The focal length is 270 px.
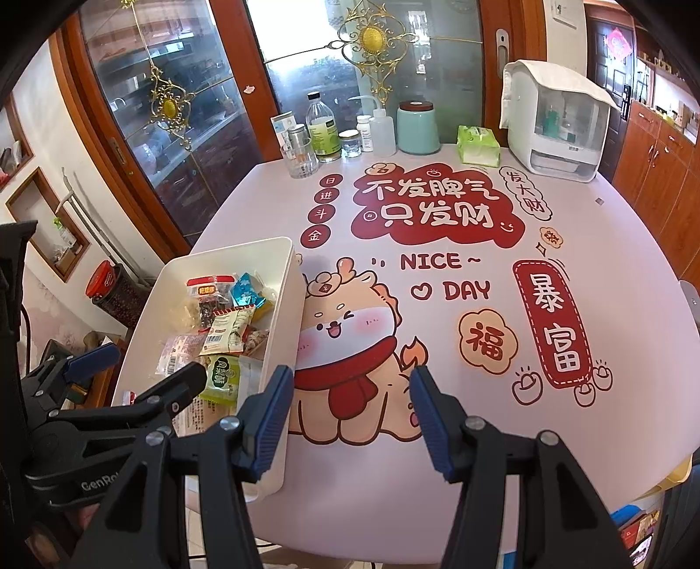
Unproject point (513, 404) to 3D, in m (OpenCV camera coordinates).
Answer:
(0.184, 0.116, 0.247)

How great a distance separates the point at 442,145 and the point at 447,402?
0.747 m

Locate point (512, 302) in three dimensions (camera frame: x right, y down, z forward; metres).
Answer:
(0.222, 0.001, 0.321)

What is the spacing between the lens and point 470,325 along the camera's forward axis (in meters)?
0.315

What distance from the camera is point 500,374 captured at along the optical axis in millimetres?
270

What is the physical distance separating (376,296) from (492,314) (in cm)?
16.1

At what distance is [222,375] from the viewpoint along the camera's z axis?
0.275 metres

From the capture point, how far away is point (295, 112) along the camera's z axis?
619 millimetres

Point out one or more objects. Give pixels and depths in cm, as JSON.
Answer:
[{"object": "bin", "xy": [288, 306], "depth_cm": 30.1}]

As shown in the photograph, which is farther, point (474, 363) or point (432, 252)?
point (432, 252)

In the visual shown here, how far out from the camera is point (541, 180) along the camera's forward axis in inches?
18.93

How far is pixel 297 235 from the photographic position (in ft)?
1.559

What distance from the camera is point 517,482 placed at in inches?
7.63

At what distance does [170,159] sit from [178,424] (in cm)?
99.5

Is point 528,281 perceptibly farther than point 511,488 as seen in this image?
Yes

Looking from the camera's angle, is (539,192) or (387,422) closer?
(387,422)

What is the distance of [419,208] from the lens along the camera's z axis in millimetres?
463

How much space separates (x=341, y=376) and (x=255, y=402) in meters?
0.225
